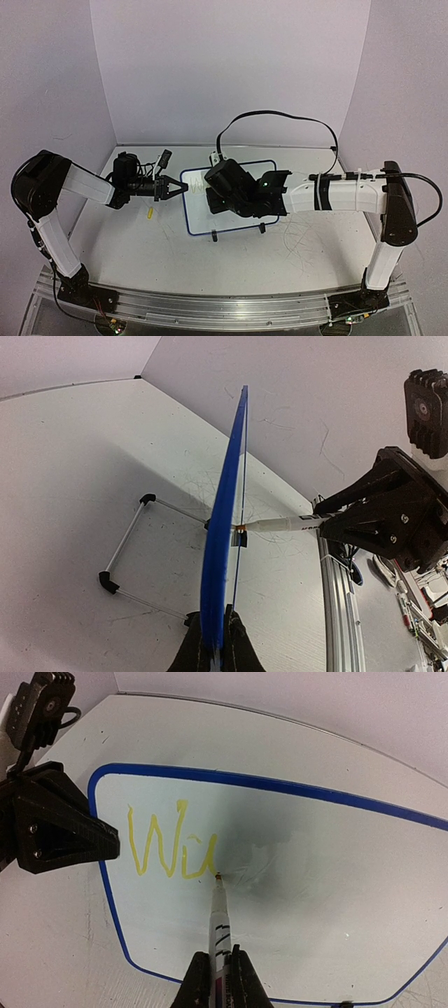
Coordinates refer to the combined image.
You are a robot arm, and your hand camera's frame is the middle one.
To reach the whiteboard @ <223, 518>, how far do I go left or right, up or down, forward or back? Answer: Right: 0.0 inches / up: 2.2 inches / back: 0.3 inches.
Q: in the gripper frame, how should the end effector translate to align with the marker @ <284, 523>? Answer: Right: 1.7 inches / up: 0.3 inches.
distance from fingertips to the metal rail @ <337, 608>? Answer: Approximately 16.0 inches.
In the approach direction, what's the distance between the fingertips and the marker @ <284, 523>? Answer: Approximately 2.7 inches.
